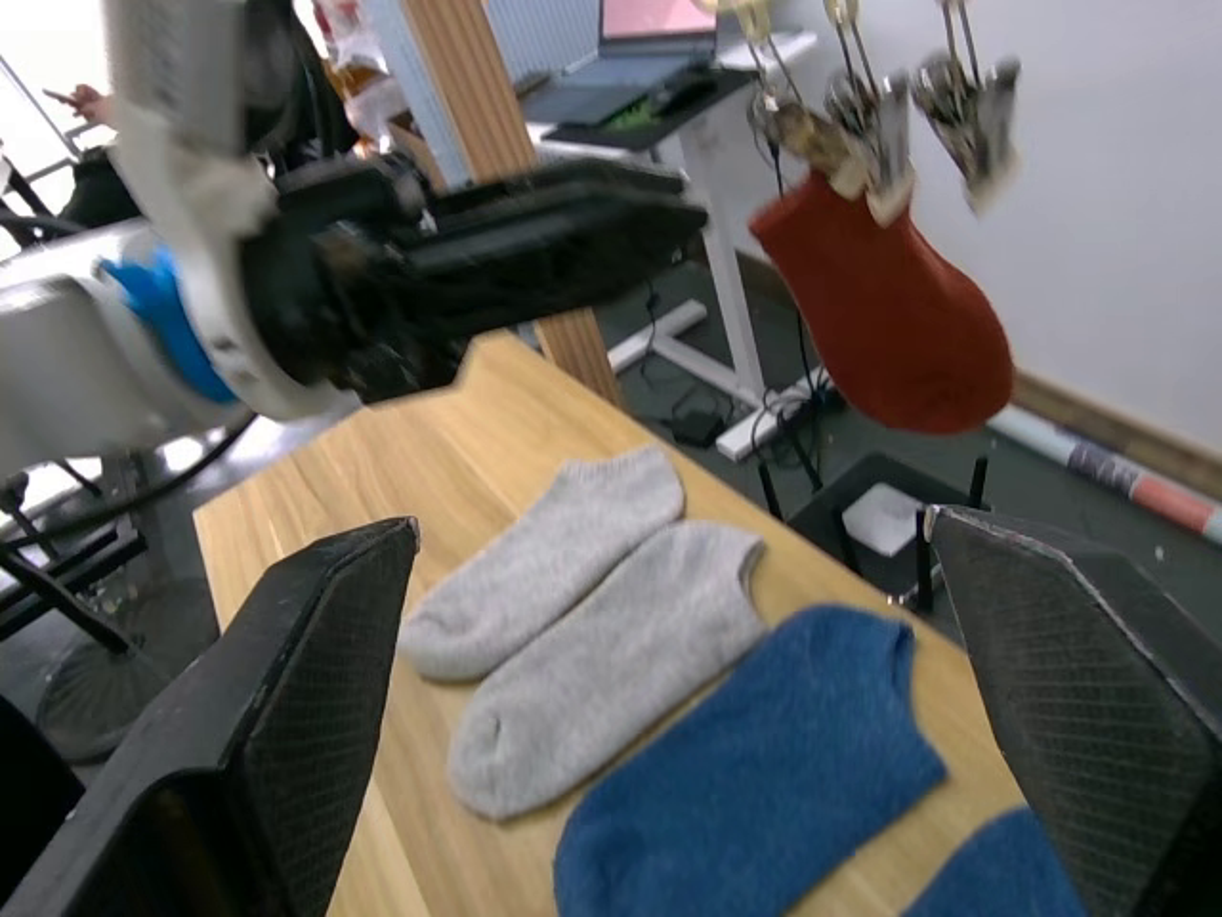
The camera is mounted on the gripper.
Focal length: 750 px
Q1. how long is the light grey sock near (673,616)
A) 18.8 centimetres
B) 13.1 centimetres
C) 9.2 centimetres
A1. A) 18.8 centimetres

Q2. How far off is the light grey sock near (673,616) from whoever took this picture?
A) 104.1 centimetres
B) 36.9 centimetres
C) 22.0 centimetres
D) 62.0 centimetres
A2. B) 36.9 centimetres

